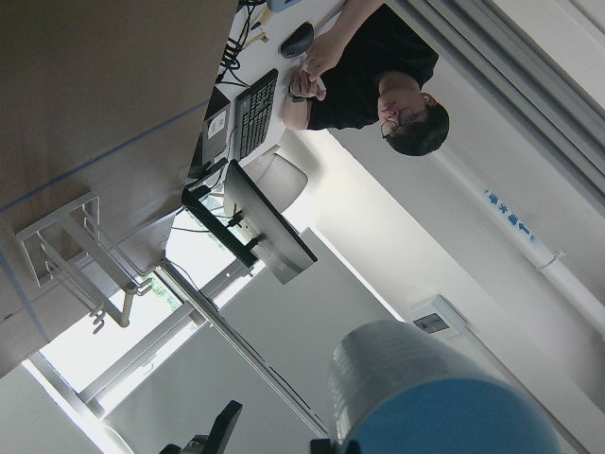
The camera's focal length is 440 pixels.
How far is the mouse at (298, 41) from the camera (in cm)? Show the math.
Actual size ≈ 10.3 cm
Endpoints: (283, 56), (313, 28)
Size in pixels = sqrt((313 - 283)^2 + (56 - 28)^2) = 41 px
Depth = focal length * actual size / size in pixels = 440 * 10.3 / 41 = 110.5 cm
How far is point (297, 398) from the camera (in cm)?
138.3
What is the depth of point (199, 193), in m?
1.43
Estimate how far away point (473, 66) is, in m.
0.43
